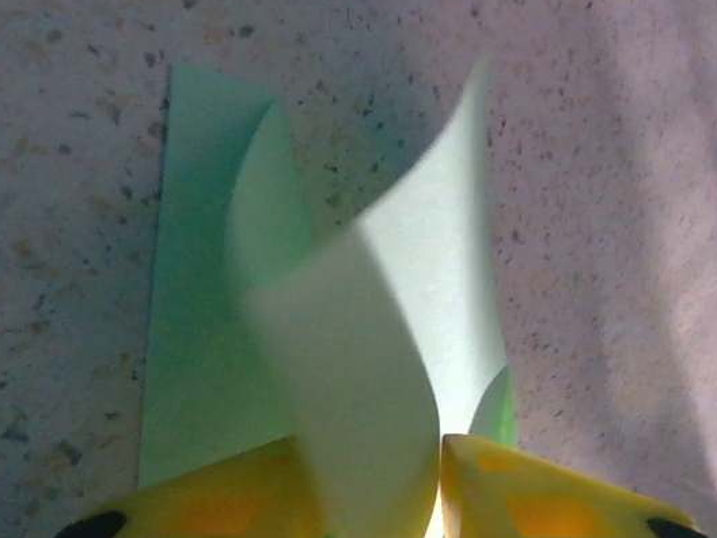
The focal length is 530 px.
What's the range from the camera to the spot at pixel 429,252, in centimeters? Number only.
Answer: 13.7
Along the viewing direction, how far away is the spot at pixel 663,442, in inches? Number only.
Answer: 9.9
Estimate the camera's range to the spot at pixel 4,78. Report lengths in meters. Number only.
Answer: 0.081
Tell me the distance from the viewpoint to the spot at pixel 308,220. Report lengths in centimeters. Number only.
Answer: 11.6
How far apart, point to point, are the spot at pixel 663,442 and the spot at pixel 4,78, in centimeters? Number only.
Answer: 28.7
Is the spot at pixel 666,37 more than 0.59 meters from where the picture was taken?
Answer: nope
